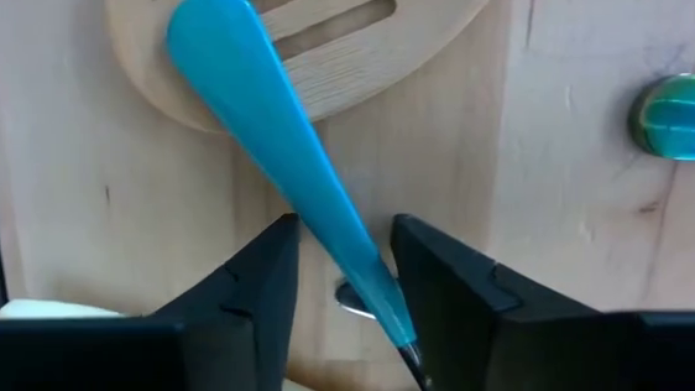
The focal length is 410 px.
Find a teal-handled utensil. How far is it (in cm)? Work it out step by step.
Pixel: (673, 119)
Endpoints: (671, 76), (671, 158)
Apparent size = 158 − 76 = 82 px
True size ≈ 1.8 cm
Depth = focal length × true size / apparent size = 410 × 1.8 / 82 = 9.0 cm
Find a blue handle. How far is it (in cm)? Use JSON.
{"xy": [259, 83], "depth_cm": 8.2}
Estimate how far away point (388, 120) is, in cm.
9.5
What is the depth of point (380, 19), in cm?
9.1
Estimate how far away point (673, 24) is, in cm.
8.9
